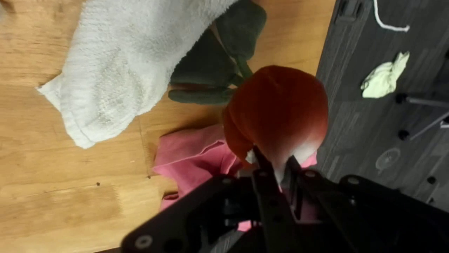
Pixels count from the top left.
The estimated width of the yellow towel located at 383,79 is 264 millimetres.
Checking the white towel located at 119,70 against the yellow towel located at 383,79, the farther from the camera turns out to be the yellow towel.
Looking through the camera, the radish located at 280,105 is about 153 millimetres away.
